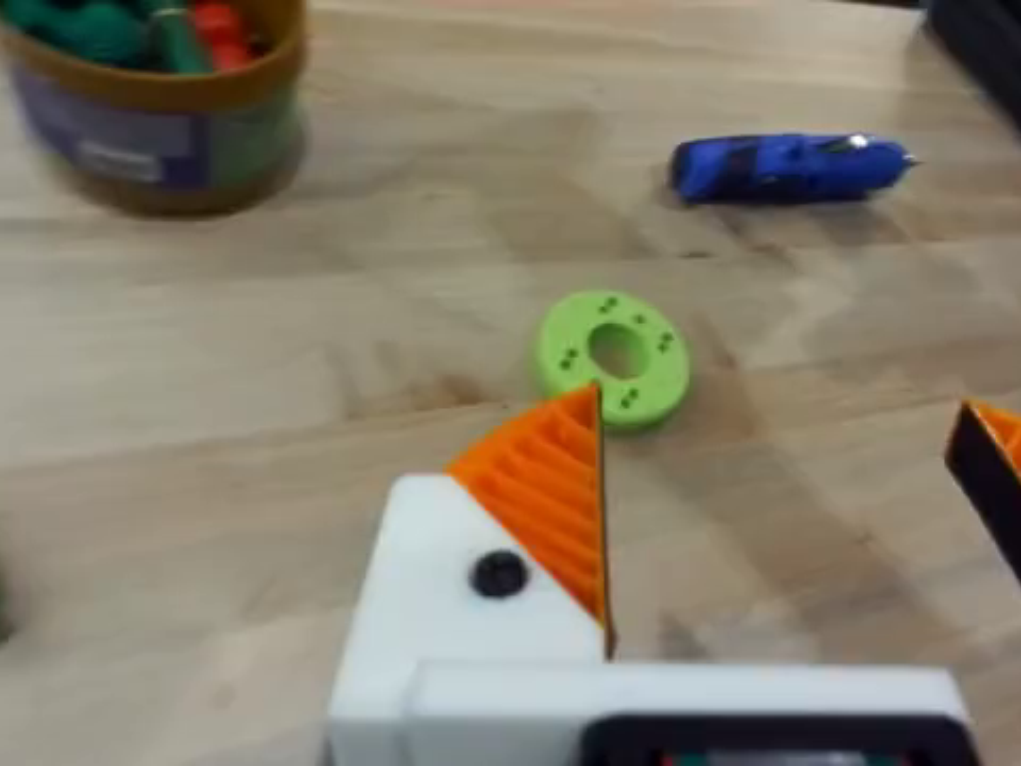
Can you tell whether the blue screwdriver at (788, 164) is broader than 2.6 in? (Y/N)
N.
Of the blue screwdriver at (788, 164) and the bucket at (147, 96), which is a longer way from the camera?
The blue screwdriver.
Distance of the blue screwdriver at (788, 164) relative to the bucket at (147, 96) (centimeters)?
39.8 cm.
